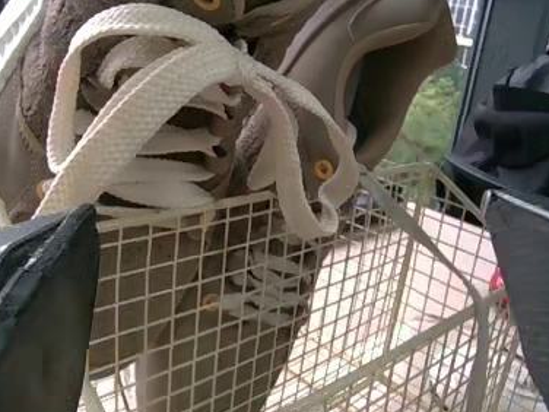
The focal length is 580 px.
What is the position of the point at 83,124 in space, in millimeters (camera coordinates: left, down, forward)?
(52, -22, 156)

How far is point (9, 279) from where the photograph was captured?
0.067 meters

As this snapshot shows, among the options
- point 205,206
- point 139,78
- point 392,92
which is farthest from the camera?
point 392,92

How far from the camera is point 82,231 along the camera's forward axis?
0.087 metres

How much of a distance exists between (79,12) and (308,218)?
0.092m

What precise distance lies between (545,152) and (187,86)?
894 mm

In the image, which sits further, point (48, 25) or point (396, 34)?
point (396, 34)

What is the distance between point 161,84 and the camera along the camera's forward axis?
13.5 cm

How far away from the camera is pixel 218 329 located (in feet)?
0.773

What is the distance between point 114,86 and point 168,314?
98 mm

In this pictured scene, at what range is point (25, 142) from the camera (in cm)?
17.6

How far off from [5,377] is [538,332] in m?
0.073

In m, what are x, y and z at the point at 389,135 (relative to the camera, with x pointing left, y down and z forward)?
(-0.055, -0.034, 0.282)

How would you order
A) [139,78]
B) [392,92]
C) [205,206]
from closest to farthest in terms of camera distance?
[139,78] < [205,206] < [392,92]

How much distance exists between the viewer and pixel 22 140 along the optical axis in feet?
0.581

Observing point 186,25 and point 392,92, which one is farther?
point 392,92

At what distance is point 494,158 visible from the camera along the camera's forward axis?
95.0cm

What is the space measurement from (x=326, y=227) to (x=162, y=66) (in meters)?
0.085

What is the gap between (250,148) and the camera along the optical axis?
226 mm

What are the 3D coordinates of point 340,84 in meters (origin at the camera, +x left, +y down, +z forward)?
(-0.028, -0.051, 0.240)

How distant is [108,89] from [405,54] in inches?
6.33

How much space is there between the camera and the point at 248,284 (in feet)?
0.796
